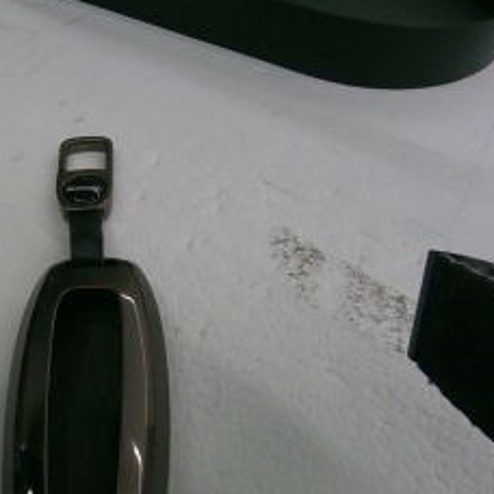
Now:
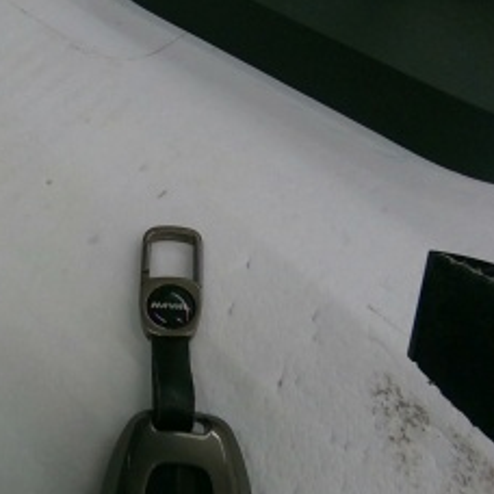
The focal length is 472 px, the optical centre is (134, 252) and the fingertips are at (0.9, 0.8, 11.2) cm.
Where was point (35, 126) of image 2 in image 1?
out of view
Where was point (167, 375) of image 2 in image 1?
[81, 234]
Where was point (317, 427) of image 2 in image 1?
[224, 274]
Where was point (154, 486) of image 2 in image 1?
[65, 321]
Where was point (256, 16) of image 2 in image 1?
out of view
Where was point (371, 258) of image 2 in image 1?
[266, 148]
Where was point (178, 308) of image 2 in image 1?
[91, 190]
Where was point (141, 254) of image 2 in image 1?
[59, 159]
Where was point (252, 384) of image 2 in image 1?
[164, 248]
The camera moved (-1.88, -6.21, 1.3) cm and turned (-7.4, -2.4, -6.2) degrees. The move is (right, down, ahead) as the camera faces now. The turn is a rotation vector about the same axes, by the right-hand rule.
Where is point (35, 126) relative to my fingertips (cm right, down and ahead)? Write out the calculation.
Same point in image 1: out of view, so can't triangulate
Estimated depth ~ 19.7 cm
Right of the camera = (x - centre x) * depth / focal length = (35 - 134) * 19.7 / 472 = -4.1 cm
Down from the camera = (y - centre y) * depth / focal length = (126 - 252) * 19.7 / 472 = -5.3 cm
From the fingertips = (right, down, depth) - fingertips = (-4.1, -5.3, 19.7) - (0.9, 0.8, 11.2) = (-5.0, -6.1, 8.5) cm
Would the fingertips close on that exact spot? no
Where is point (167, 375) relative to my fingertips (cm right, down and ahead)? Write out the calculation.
Same point in image 1: (81, 234)
Lens distortion: small
With the camera's turn undone = (81, 234) rotated by (7.4, 2.4, 6.2) degrees = (106, 168)
Parallax in y = 168 - 375 = -207 px
Pixels from centre = 168 - 252 = -84 px
Depth = (focal length * move down - pixels from centre * move ahead) / parallax = (472 * (-6.21) - (-84) * 1.3) / (-207) = (-2931.12 - (-109.2)) / (-207) = -2821.92 / (-207) = 13.6 cm
Right of the camera = (x - centre x) * depth / focal length = (167 - 134) * 13.6 / 472 = 1.0 cm
Down from the camera = (y - centre y) * depth / focal length = (375 - 252) * 13.6 / 472 = 3.5 cm
From the fingertips = (right, down, depth) - fingertips = (1.0, 3.5, 13.6) - (0.9, 0.8, 11.2) = (0.1, 2.7, 2.4) cm
Would the fingertips close on that exact spot? no
